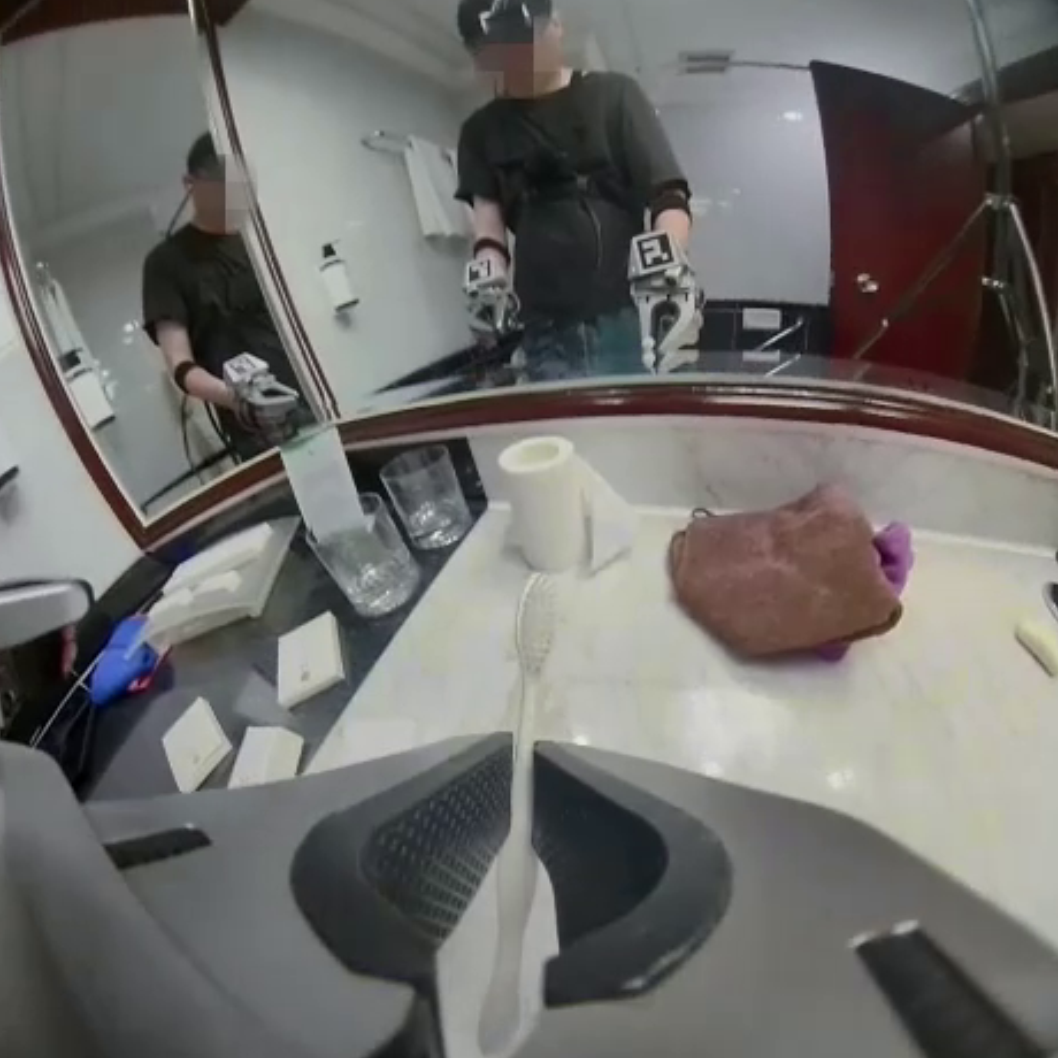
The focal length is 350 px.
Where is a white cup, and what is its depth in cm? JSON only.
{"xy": [539, 500], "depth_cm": 27.2}
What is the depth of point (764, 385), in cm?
24.1
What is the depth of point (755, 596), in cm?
21.3
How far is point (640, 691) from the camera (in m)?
0.215
